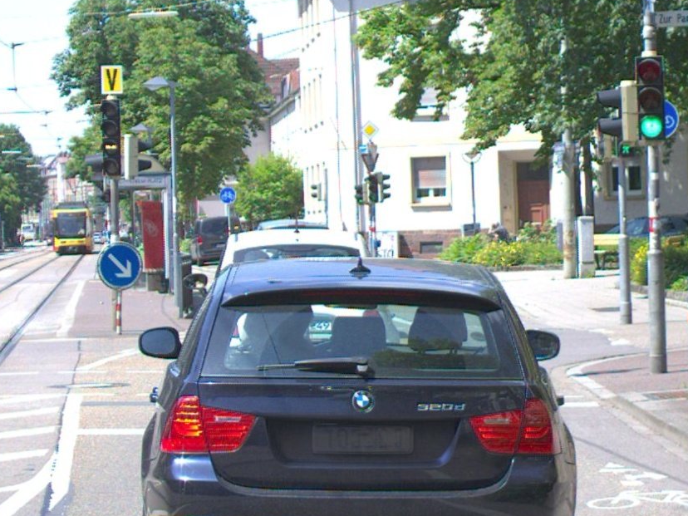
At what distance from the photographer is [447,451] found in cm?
1057

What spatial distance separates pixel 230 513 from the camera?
1049 cm

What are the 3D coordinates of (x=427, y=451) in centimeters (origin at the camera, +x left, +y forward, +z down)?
(-31, 1058, 72)

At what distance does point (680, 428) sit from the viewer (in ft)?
70.6

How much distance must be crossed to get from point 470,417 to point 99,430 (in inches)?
438

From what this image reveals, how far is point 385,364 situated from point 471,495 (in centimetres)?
92

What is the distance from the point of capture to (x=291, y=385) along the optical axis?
34.7 feet

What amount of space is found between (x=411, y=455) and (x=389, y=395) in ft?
0.87

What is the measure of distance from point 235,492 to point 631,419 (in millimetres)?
12272

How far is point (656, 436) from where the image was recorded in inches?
832

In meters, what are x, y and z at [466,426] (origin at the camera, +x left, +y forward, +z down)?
(-0.46, 10.57, 0.62)

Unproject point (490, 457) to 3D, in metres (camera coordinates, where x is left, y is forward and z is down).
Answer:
(-0.55, 10.62, 0.74)

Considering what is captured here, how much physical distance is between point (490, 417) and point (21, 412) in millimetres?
13120

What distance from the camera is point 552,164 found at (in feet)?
255

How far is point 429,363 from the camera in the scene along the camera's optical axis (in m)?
10.7

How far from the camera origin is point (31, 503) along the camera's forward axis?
15925mm

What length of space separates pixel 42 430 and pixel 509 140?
183 feet

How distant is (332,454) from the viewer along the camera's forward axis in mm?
10575
